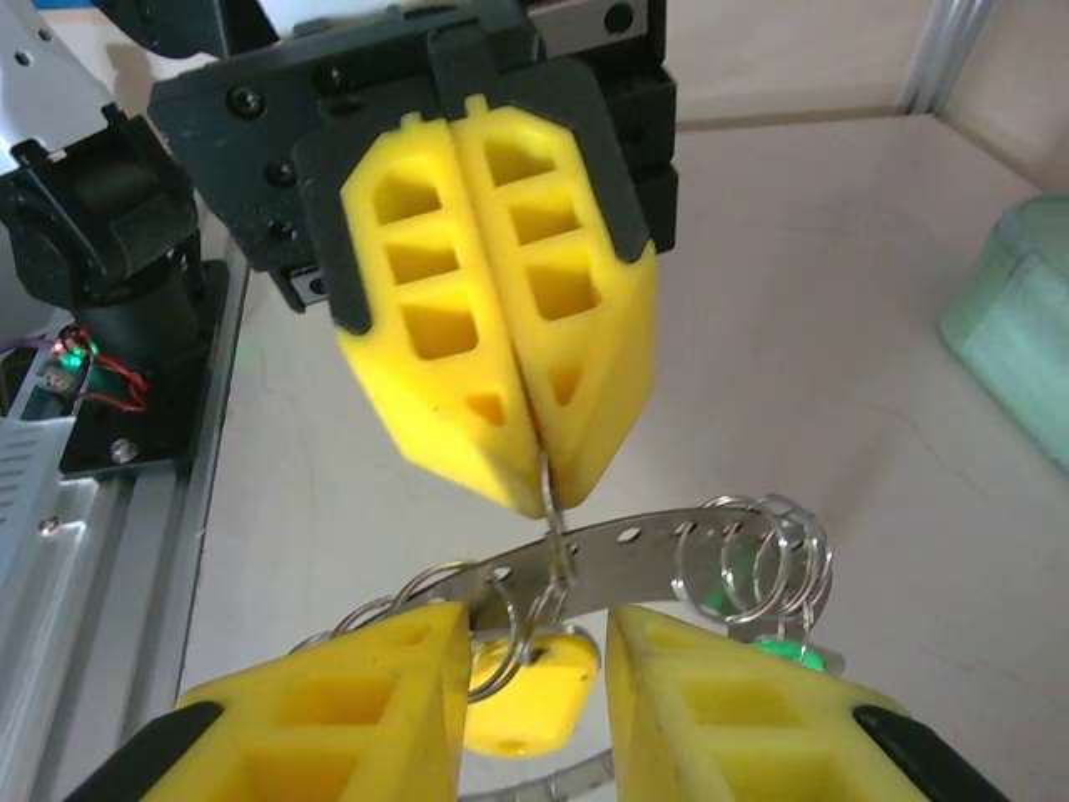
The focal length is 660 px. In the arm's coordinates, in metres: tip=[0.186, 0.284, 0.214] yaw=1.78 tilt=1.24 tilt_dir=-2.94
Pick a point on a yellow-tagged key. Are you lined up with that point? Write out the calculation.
Yellow-tagged key: pixel (528, 719)
Spot straight below the gripper: (539, 656)
Error right in the picture ≈ -0.002 m
Error up in the picture ≈ -0.005 m
Picture right, in the arm's axes = (cos(yaw), sin(yaw)) = (cos(1.78), sin(1.78)) = (-0.208, 0.978)
Picture up, in the arm's axes = (-sin(yaw), cos(yaw)) = (-0.978, -0.208)
Move = error right · picture right + error up · picture up = -0.002 · (-0.208, 0.978) + (-0.005) · (-0.978, -0.208) = (0.005, -0.001) m
Goal = tip + move = (0.186, 0.284) + (0.005, -0.001) = (0.191, 0.283) m
Distance to move = √(0.005² + (-0.001)²) = 0.005 m
Lined up (within 0.02 m)? 0.005 < 0.02, so yes
